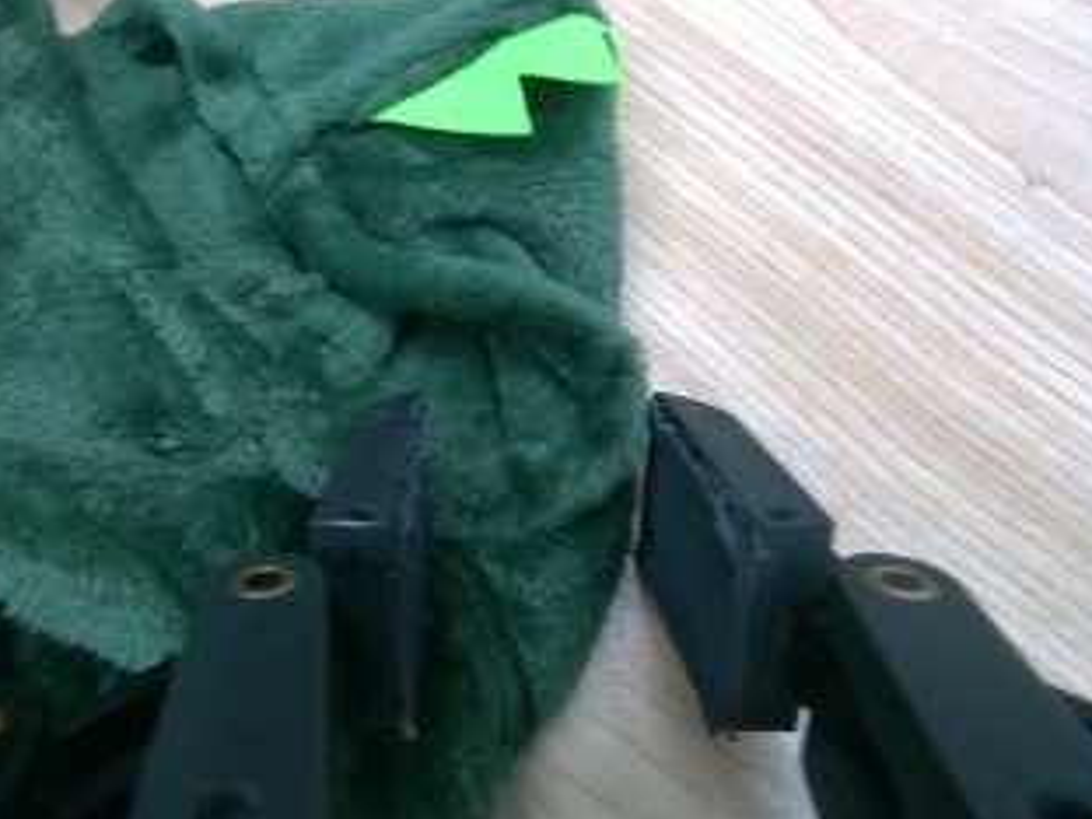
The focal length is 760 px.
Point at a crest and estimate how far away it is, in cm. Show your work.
Location: (505, 78)
Edges: (392, 124), (619, 52)
Size in pixels = √((619 - 392)² + (124 - 52)²) = 238 px
True size ≈ 3.3 cm
Distance = focal length × true size / size in pixels = 760 × 3.3 / 238 = 10.5 cm
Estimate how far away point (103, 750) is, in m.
0.062
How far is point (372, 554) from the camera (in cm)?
6.9
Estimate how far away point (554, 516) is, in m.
0.090
